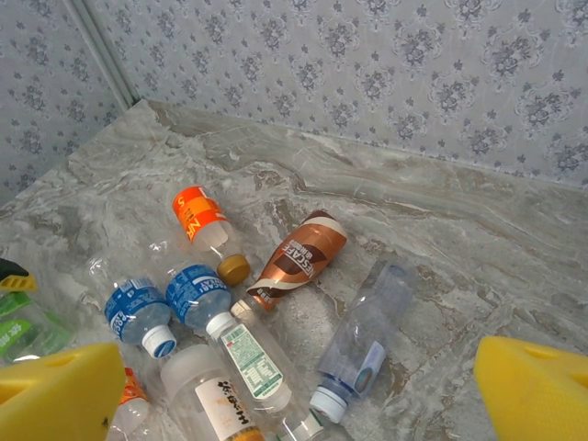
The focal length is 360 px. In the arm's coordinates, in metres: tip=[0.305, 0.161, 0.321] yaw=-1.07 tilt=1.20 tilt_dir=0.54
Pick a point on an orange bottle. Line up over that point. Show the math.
Orange bottle: pixel (200, 213)
Going straight down, the gripper lands: below the picture
Error right in the picture ≈ -0.154 m
Error up in the picture ≈ 0.298 m
Picture right, in the arm's axes = (cos(yaw), sin(yaw)) = (cos(-1.07), sin(-1.07)) = (0.480, -0.877)
Picture up, in the arm's axes = (-sin(yaw), cos(yaw)) = (0.877, 0.480)
Move = error right × picture right + error up × picture up = -0.154 × (0.480, -0.877) + 0.298 × (0.877, 0.480) = (0.187, 0.278) m
Target = tip + move = (0.305, 0.161) + (0.187, 0.278) = (0.492, 0.439) m
Length of the move = √(0.187² + 0.278²) = 0.335 m
Already lined up (within 0.02 m)? 0.335 ≥ 0.02, so no
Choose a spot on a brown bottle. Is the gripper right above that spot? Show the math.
Brown bottle: pixel (299, 258)
Going straight down, the gripper lands: below the picture
Error right in the picture ≈ -0.026 m
Error up in the picture ≈ 0.217 m
Picture right, in the arm's axes = (cos(yaw), sin(yaw)) = (cos(-1.07), sin(-1.07)) = (0.480, -0.877)
Picture up, in the arm's axes = (-sin(yaw), cos(yaw)) = (0.877, 0.480)
Move = error right × picture right + error up × picture up = -0.026 × (0.480, -0.877) + 0.217 × (0.877, 0.480) = (0.178, 0.127) m
Target = tip + move = (0.305, 0.161) + (0.178, 0.127) = (0.483, 0.288) m
Length of the move = √(0.178² + 0.127²) = 0.219 m
Lined up (within 0.02 m)? 0.219 ≥ 0.02, so no
